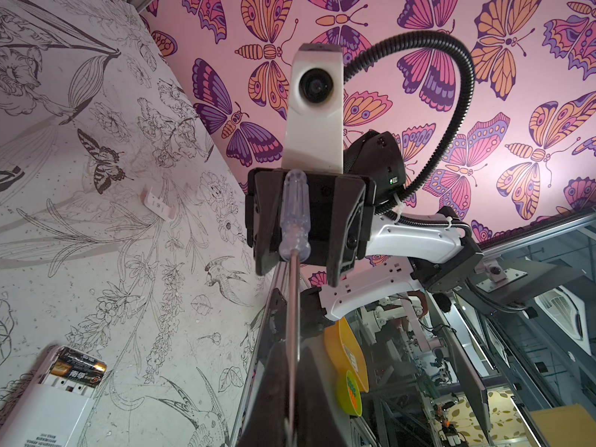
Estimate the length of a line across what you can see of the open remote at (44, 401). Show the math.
Real span ≈ 5.2 cm
Edge pixels: (25, 389), (79, 423)
Apparent span = sqrt((79 - 25)^2 + (423 - 389)^2) = 64 px
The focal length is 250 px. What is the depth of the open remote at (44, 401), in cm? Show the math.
Depth = focal length * real span / apparent span = 250 * 5.2 / 64 = 20.3 cm
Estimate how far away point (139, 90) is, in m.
0.498
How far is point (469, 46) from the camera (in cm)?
59.1
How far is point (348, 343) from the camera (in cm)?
91.2
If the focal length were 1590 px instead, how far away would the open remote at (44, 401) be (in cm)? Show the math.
Depth = focal length * real span / apparent span = 1590 * 5.2 / 64 = 129.2 cm
